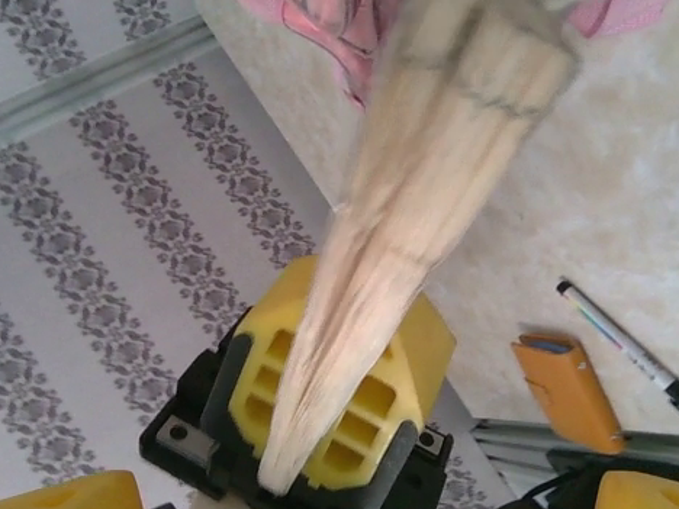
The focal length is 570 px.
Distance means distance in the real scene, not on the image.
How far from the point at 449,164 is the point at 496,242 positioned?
0.406 meters

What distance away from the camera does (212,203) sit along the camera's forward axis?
2.788 ft

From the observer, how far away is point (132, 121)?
2.839 ft

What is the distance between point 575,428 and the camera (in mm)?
482

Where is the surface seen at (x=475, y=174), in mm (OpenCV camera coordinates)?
(20, -12, 83)

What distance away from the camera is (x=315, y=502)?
6.82 inches

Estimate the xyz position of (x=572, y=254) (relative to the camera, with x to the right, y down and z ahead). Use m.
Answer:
(0.163, 0.000, 0.392)

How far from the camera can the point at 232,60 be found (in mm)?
830

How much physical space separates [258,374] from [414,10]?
112 millimetres

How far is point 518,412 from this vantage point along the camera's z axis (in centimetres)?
62.3

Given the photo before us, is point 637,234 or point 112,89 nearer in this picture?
point 637,234

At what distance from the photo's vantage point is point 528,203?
40.6cm

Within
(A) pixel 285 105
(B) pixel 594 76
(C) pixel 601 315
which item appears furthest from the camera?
(A) pixel 285 105

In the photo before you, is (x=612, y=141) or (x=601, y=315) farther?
(x=601, y=315)

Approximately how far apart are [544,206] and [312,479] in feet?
0.959

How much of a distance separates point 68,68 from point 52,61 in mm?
29

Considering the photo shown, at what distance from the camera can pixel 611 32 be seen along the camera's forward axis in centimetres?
27.7

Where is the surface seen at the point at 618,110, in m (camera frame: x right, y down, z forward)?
(0.147, -0.076, 0.297)

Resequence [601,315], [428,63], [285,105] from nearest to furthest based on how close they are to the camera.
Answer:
[428,63] → [601,315] → [285,105]

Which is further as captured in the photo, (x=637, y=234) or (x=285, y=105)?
(x=285, y=105)

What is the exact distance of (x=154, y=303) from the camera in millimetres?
799

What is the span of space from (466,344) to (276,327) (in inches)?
21.00

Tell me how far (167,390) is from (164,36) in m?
0.518
